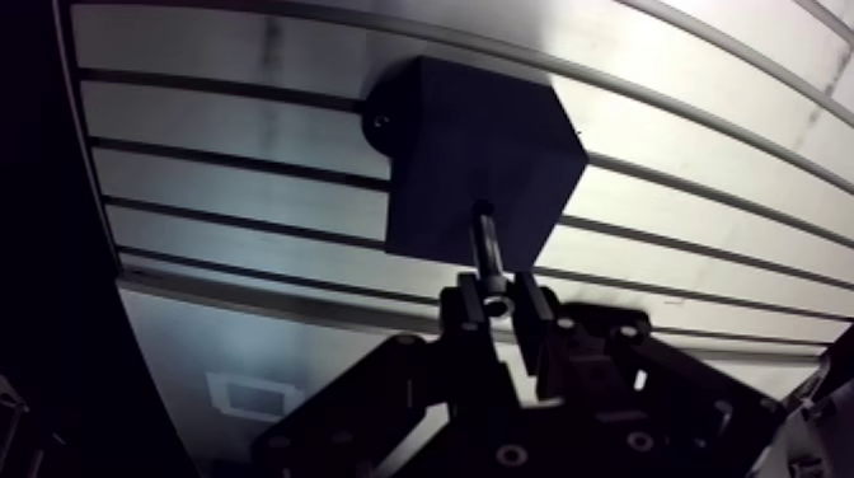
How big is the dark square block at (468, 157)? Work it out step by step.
Actual size ≈ 9.7 cm
Edges: (448, 262), (486, 71)
Size in pixels = √((486 − 448)² + (262 − 71)²) = 195 px
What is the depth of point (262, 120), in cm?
26.0
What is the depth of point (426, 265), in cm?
34.1
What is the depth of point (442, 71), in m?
0.225
